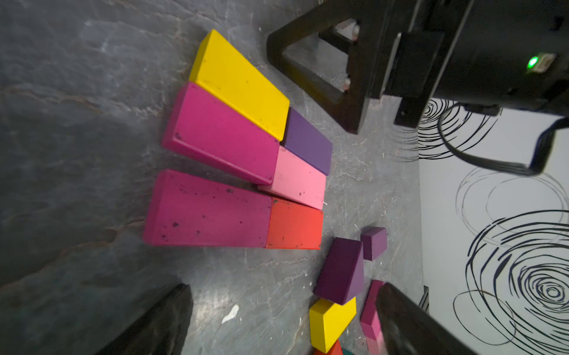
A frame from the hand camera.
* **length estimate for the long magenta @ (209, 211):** 6.0 centimetres
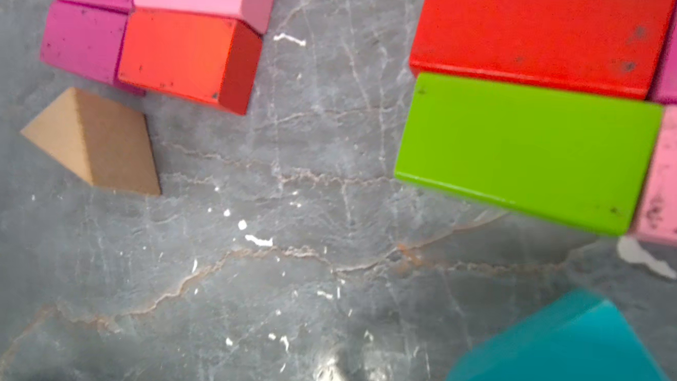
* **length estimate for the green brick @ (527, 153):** 6.1 centimetres
